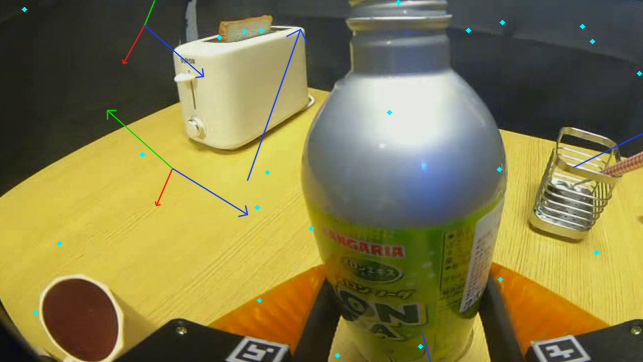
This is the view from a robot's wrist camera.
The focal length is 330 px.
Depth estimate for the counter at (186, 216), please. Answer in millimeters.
approximately 370 mm
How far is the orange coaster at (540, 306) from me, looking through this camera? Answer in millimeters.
approximately 92 mm
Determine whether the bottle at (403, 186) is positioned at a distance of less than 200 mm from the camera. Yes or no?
yes
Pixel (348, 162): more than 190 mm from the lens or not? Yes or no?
no
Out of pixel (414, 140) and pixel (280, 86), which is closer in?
pixel (414, 140)
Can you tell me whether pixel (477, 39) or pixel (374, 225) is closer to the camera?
pixel (374, 225)
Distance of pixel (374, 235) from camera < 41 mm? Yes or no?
no
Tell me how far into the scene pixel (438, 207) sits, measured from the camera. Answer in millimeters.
approximately 75 mm
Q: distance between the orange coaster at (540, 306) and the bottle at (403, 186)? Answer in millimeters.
approximately 80 mm
